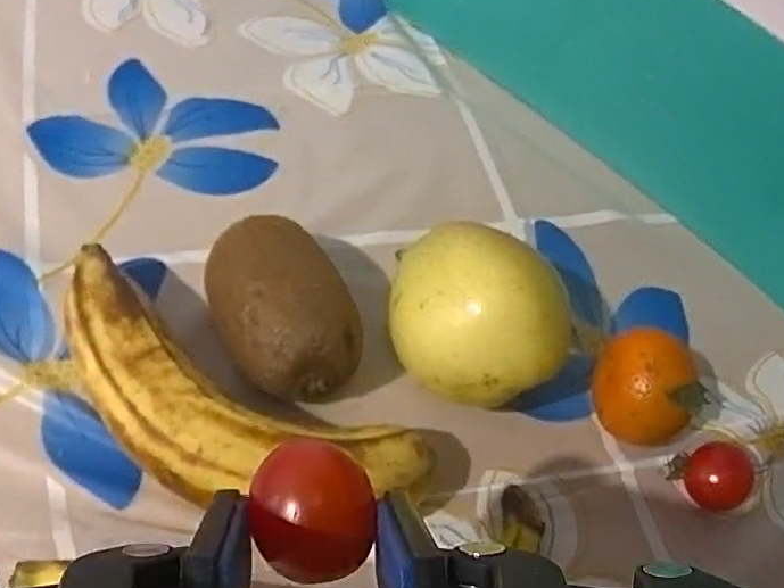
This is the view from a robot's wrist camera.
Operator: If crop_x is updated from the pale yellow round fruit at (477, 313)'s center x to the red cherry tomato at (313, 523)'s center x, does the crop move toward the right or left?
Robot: left
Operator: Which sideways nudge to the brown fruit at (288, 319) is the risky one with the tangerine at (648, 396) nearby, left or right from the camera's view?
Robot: right
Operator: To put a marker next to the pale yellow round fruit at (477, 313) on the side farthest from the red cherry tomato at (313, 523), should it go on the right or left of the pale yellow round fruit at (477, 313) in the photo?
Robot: right
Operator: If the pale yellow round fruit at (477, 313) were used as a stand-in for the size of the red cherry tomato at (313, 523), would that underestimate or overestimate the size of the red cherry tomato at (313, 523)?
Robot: overestimate
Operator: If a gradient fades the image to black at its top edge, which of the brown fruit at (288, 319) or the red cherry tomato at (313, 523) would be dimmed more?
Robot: the brown fruit
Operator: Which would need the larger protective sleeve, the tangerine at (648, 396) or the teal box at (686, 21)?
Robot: the teal box
